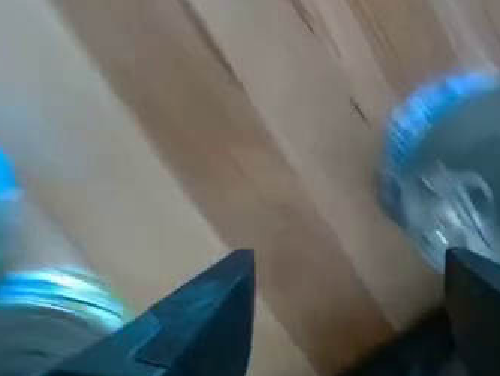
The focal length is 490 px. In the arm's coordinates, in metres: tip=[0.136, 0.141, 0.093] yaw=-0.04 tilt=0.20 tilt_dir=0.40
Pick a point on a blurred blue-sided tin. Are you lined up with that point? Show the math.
Blurred blue-sided tin: pixel (487, 190)
Where the gripper would land: (292, 162)
Offset right in the image ≈ 0.076 m
Offset up in the image ≈ -0.008 m
Image right, in the arm's axes = (cos(yaw), sin(yaw)) = (cos(-0.04), sin(-0.04)) = (0.999, -0.040)
Image up, in the arm's axes = (-sin(yaw), cos(yaw)) = (0.040, 0.999)
Move = offset right × image right + offset up × image up = 0.076 × (0.999, -0.040) + (-0.008) × (0.040, 0.999) = (0.076, -0.011) m
Target = tip + move = (0.136, 0.141) + (0.076, -0.011) = (0.212, 0.130) m
Length of the move = √(0.076² + (-0.011)²) = 0.077 m
Lined up (within 0.02 m)? 0.077 ≥ 0.02, so no
